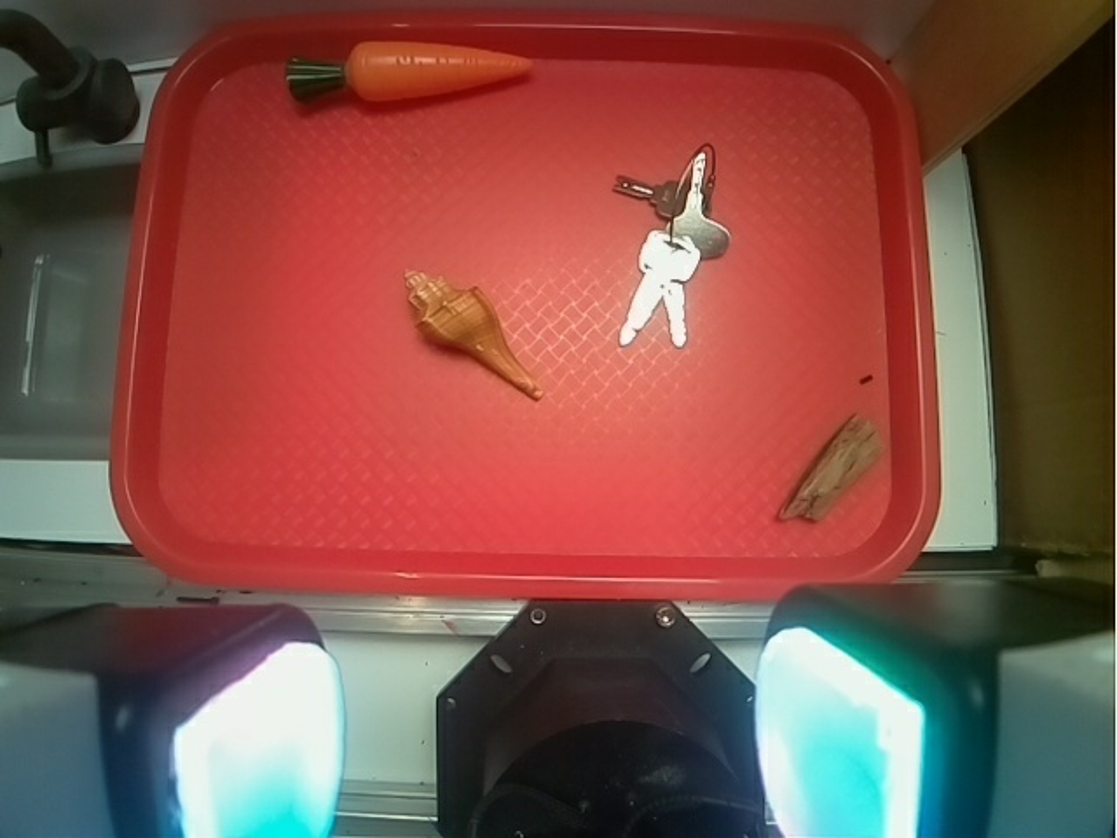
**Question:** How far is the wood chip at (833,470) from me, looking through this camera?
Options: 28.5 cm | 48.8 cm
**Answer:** 28.5 cm

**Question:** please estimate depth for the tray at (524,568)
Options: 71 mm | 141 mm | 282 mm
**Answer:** 282 mm

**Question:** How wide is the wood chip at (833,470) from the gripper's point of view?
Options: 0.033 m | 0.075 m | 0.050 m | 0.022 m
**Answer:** 0.022 m

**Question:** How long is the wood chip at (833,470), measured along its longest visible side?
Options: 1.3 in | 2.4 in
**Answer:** 2.4 in

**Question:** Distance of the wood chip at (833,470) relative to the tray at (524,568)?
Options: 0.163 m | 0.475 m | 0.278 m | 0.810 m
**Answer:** 0.163 m

